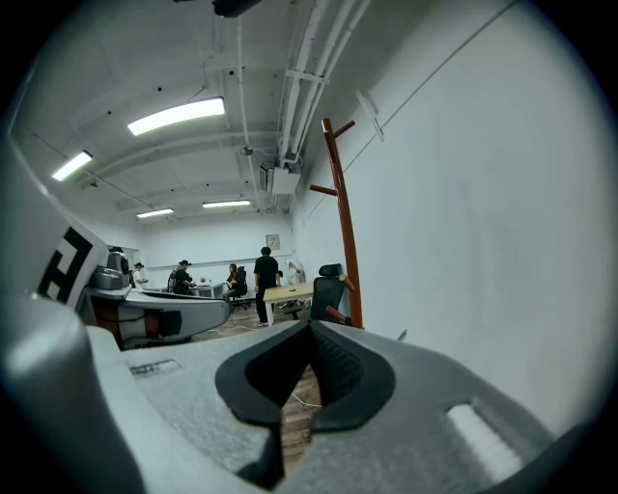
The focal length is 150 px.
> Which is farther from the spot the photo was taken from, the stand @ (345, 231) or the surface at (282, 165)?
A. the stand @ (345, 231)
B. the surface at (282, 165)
B.
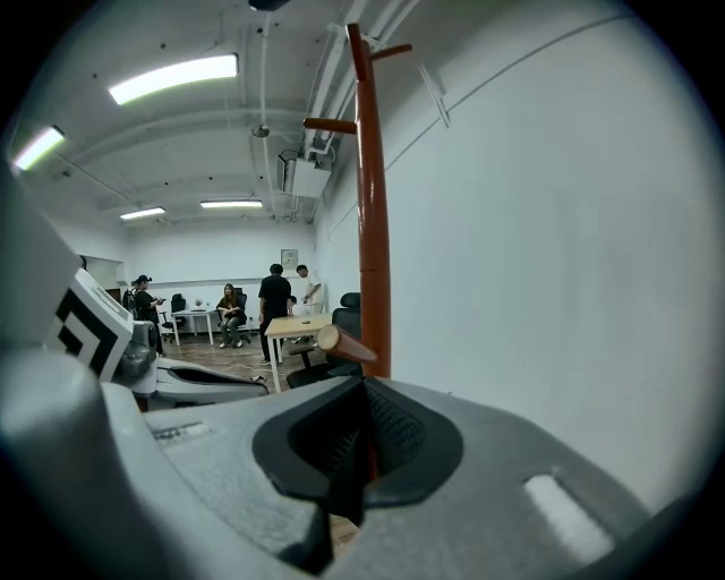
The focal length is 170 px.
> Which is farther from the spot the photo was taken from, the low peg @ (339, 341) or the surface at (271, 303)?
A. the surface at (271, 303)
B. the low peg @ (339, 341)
A.
